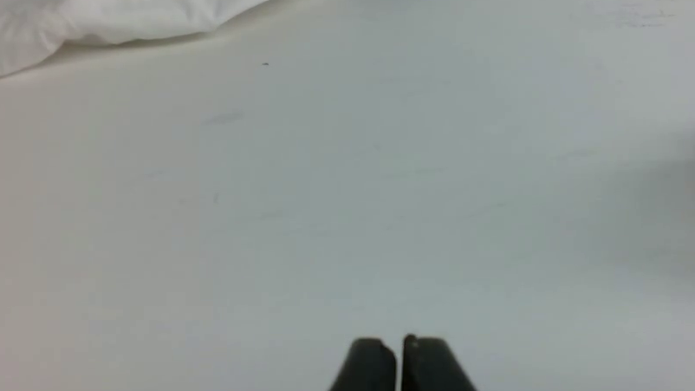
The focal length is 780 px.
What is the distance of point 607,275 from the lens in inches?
11.15

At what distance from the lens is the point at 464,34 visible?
409 millimetres

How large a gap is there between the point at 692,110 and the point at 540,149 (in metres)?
0.08

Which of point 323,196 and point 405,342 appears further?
point 323,196

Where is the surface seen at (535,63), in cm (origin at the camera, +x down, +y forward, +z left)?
(-6.6, 38.6, -9.3)

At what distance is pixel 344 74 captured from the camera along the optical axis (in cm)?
38.7

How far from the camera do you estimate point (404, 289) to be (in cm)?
28.3

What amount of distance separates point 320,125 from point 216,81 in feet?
0.21

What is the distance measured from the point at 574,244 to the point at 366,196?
8.5 centimetres

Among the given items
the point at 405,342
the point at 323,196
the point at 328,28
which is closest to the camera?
the point at 405,342

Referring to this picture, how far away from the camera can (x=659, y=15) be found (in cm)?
41.4

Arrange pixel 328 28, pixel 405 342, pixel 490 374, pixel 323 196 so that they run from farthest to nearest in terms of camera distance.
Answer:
pixel 328 28 > pixel 323 196 > pixel 490 374 > pixel 405 342

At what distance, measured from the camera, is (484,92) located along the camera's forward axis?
0.37m

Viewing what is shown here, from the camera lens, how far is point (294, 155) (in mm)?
343

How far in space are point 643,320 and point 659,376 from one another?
23 millimetres

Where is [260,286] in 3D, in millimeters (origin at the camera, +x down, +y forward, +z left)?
(33, 288, 32)

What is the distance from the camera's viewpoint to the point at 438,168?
1.086ft

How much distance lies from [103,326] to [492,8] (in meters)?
0.27

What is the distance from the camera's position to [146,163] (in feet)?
1.13

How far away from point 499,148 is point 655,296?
9.6 cm

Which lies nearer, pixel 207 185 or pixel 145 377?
pixel 145 377

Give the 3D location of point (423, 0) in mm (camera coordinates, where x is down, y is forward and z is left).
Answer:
(-109, 437, -42)

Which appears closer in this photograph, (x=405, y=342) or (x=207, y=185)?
(x=405, y=342)
